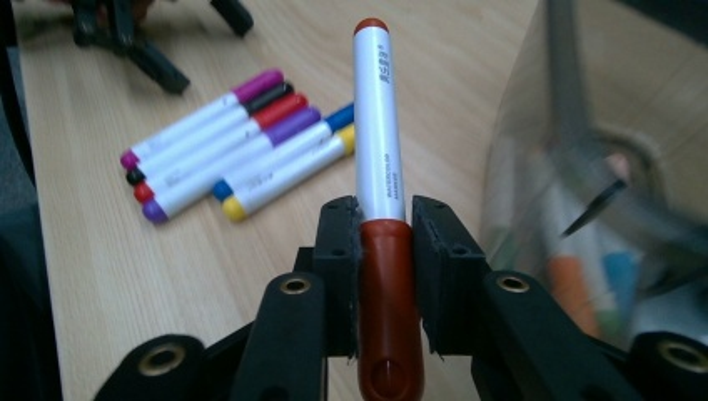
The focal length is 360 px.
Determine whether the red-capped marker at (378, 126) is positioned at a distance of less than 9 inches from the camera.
Yep
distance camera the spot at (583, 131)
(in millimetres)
The depth is 99 millimetres.
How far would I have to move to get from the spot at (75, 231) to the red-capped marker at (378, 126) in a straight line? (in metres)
My estimate is 0.202 metres.
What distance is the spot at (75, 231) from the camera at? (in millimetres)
The spot at (75, 231) sits about 213 millimetres away.
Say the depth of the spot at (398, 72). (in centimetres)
About 32.2 centimetres.
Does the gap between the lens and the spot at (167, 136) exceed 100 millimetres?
Yep
